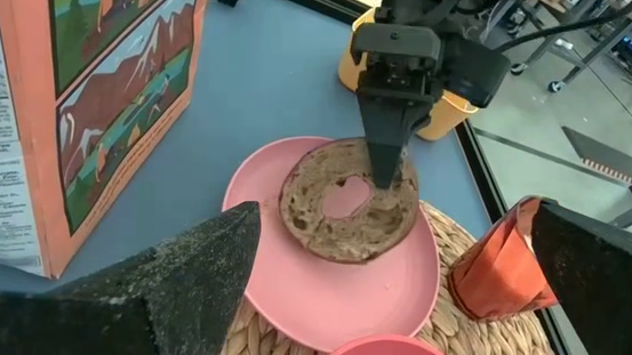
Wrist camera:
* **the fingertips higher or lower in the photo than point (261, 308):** Higher.
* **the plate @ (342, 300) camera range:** 28.9 centimeters.
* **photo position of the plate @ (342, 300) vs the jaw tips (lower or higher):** Lower.
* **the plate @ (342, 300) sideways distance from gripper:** 2.2 centimeters to the left.
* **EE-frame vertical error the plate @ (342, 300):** 15.6 centimeters down.
